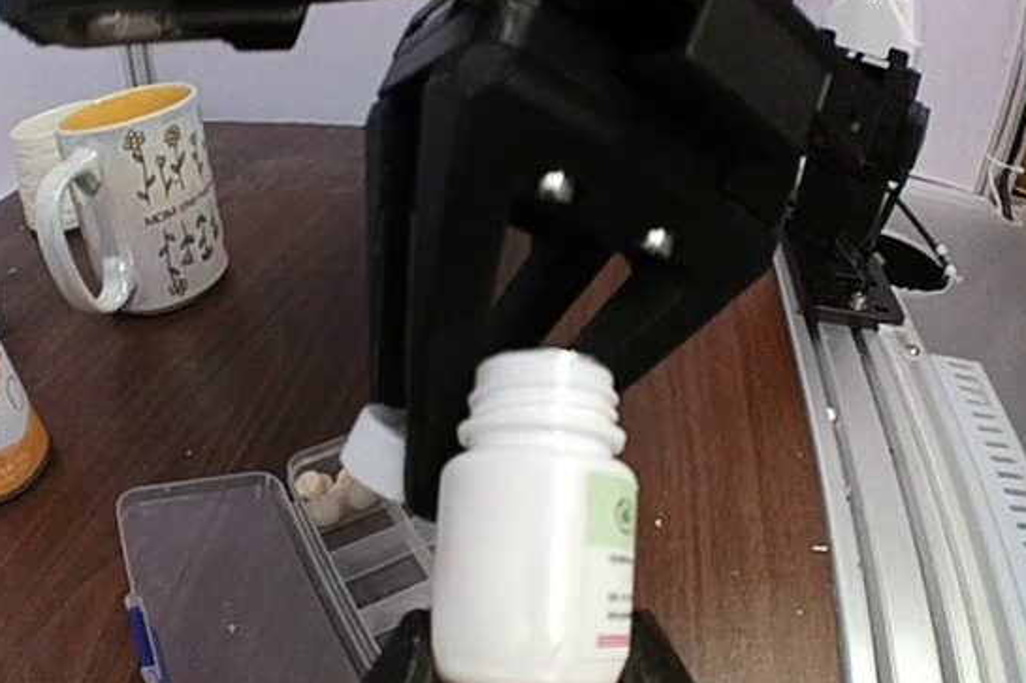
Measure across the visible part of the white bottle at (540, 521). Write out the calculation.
Physical span ≈ 2.8 cm
Opposite edges: (438, 517), (636, 526)
Span in pixels = sqrt((636 - 438)^2 + (526 - 517)^2) = 198 px
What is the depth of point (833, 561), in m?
0.22
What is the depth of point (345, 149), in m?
0.56
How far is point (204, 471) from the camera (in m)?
0.25
